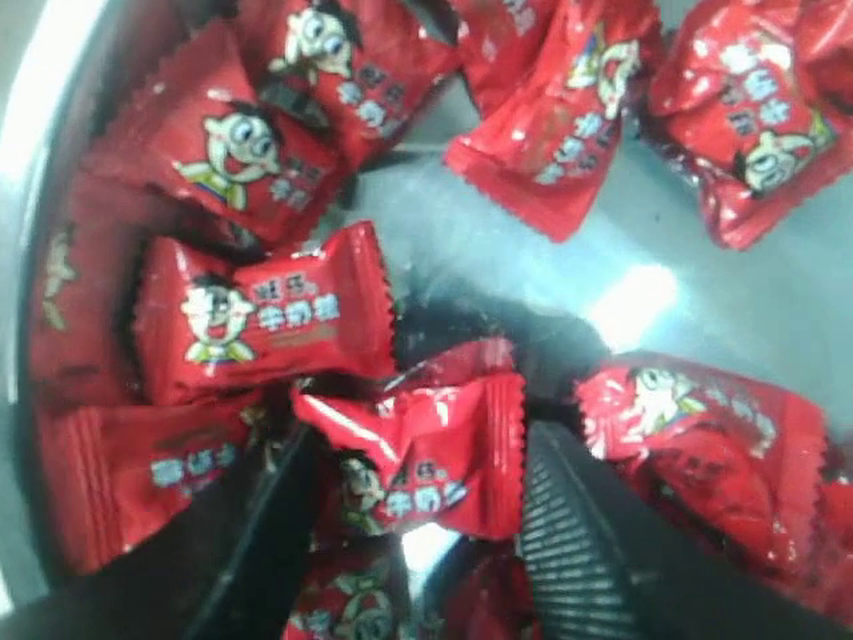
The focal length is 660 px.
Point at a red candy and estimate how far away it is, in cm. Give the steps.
Position in the image: (217, 327)
Opposite edges: (135, 323), (389, 303)
Span in pixels = √((389 - 135)² + (323 - 303)²) = 255 px
Real span ≈ 4.2 cm
Depth = focal length · real span / span in pixels = 660 · 4.2 / 255 = 10.9 cm
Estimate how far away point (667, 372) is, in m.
0.104
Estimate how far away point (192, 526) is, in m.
0.080
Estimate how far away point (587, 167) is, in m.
0.113
